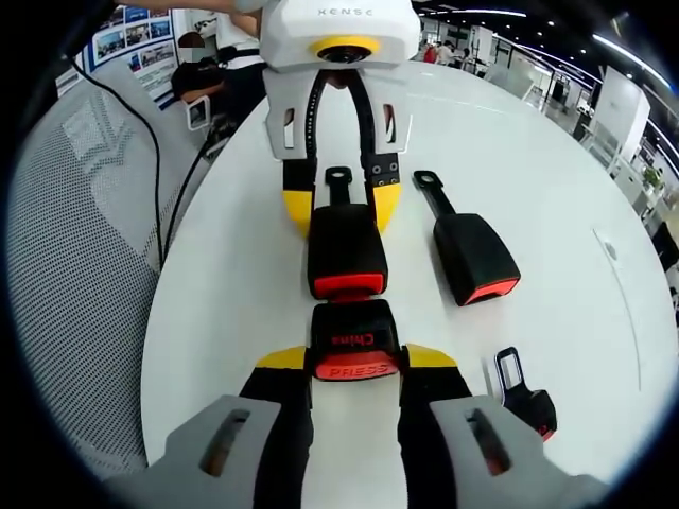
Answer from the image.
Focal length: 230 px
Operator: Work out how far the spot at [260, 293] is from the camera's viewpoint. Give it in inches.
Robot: That's 6.4 in.
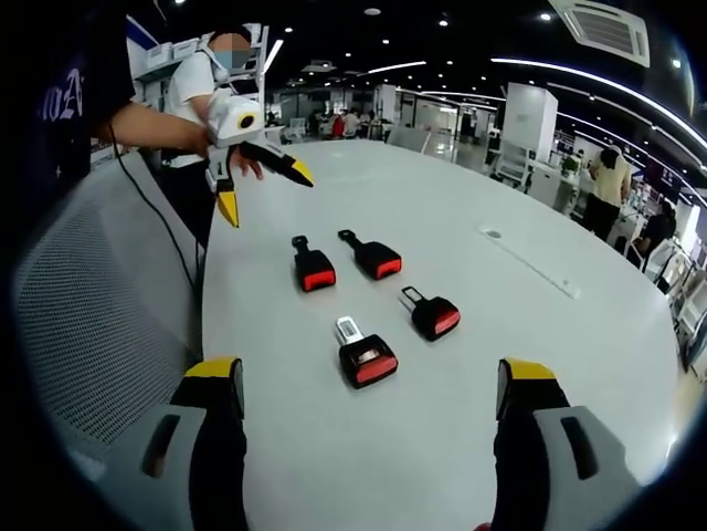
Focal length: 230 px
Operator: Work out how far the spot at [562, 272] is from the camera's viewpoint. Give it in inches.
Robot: That's 16.7 in.
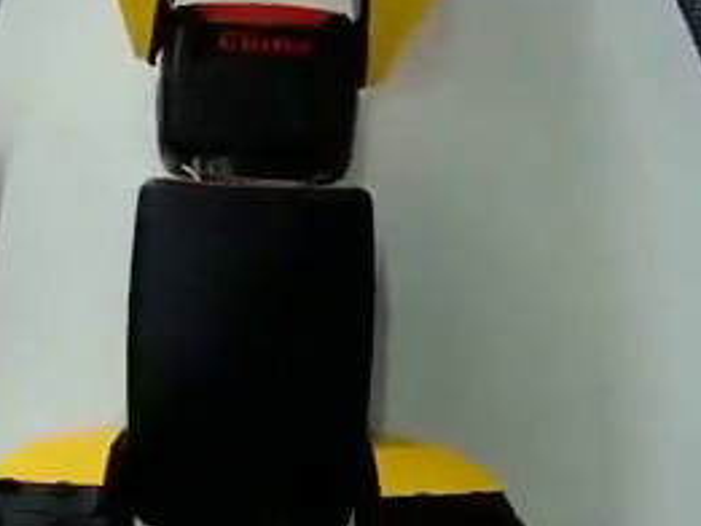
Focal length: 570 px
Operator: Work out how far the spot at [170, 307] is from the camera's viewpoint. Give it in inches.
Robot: That's 4.0 in.
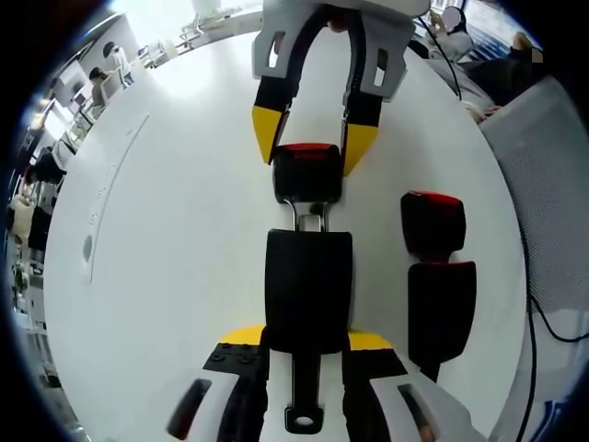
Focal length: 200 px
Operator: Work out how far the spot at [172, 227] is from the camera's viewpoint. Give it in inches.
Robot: That's 5.9 in.
